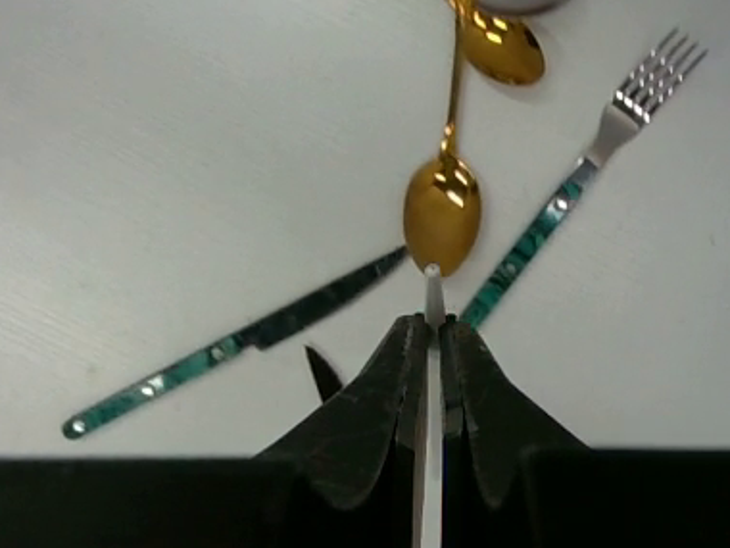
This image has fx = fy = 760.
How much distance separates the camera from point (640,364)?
around 42.5 cm
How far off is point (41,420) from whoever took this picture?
around 46.4 cm
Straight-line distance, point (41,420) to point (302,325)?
around 16.5 cm
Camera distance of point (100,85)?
around 42.9 cm
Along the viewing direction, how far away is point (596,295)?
around 42.1 cm
